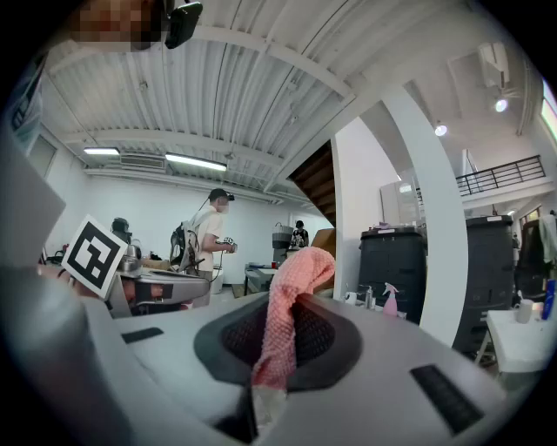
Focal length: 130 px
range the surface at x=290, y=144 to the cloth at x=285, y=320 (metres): 2.60
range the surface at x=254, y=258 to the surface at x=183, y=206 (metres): 2.45
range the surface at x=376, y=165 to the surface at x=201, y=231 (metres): 2.94
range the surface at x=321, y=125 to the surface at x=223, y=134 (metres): 1.67
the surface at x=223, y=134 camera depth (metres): 1.95
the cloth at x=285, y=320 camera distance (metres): 0.08
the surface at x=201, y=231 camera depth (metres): 1.09
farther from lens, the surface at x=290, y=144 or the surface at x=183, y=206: surface at x=183, y=206
